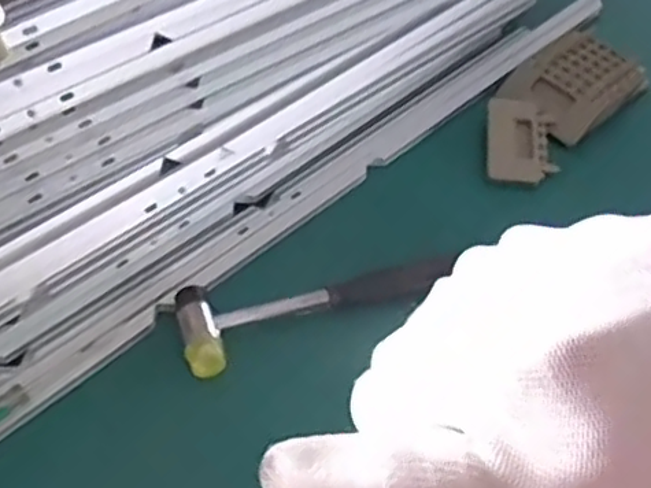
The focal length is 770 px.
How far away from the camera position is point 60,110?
1.684ft

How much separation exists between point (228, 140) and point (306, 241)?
106 mm

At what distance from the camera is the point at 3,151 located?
48.6cm

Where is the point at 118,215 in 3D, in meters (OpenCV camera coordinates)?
(-0.140, -0.019, 0.530)

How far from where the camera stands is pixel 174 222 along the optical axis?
1.824 ft

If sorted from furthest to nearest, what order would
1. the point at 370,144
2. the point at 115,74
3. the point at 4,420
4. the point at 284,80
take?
the point at 370,144, the point at 284,80, the point at 115,74, the point at 4,420

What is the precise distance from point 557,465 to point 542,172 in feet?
1.63

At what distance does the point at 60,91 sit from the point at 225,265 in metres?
0.16

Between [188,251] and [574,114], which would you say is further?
[574,114]

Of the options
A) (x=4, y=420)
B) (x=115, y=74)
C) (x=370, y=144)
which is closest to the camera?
(x=4, y=420)

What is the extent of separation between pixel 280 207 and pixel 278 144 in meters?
0.05

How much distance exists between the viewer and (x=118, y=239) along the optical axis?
53.3 cm

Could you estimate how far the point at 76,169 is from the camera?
50.5 centimetres

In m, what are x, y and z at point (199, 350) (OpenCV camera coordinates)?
(-0.080, 0.068, 0.498)

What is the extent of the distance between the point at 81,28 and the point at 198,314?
20.5 cm

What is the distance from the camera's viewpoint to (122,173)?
20.70 inches

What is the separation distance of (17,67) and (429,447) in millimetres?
424

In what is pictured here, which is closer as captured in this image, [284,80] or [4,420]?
[4,420]

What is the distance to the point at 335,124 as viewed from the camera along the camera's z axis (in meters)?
0.64

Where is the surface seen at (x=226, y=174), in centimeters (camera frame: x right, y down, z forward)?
(-7.3, -5.1, 57.5)

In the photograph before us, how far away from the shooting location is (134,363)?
1.617 ft

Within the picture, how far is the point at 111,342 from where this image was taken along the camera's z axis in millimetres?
505

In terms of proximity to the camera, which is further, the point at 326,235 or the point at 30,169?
the point at 326,235
